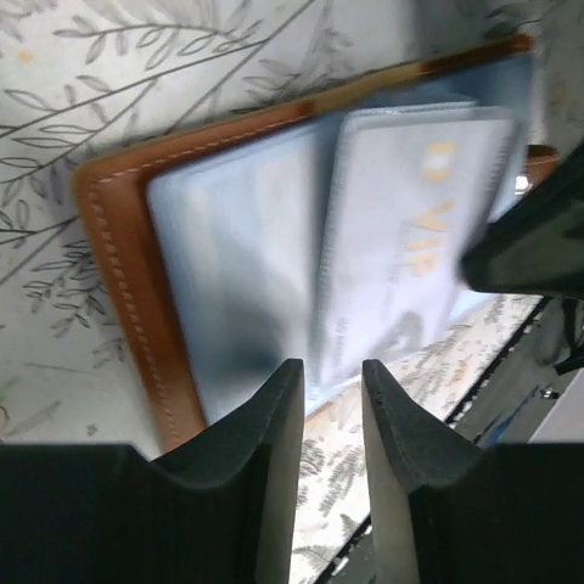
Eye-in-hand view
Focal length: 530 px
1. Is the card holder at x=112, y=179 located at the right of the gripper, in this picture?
No
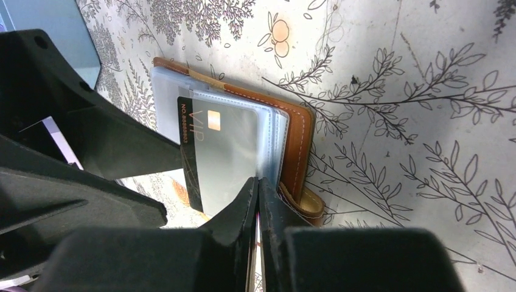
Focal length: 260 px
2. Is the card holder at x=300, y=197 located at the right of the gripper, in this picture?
Yes
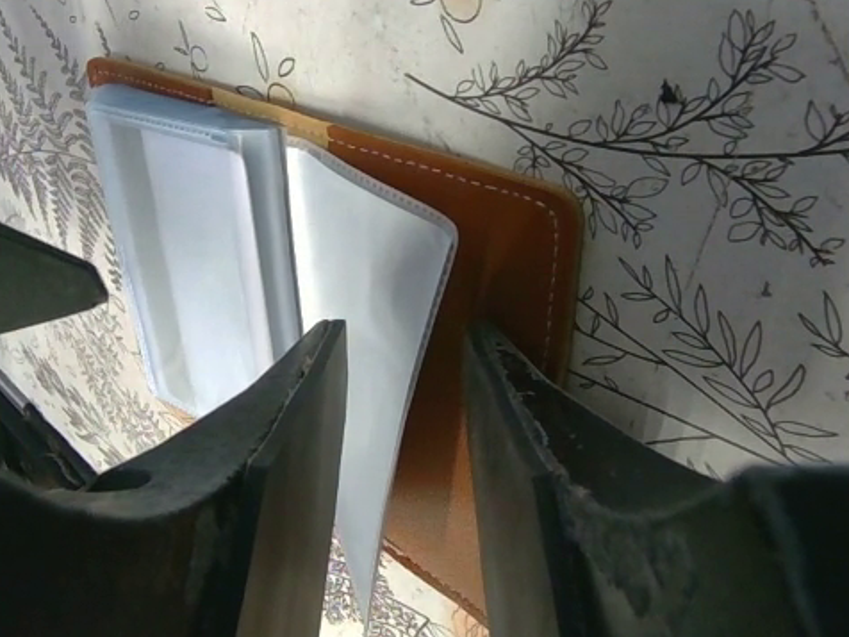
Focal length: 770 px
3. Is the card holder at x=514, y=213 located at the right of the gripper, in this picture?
Yes
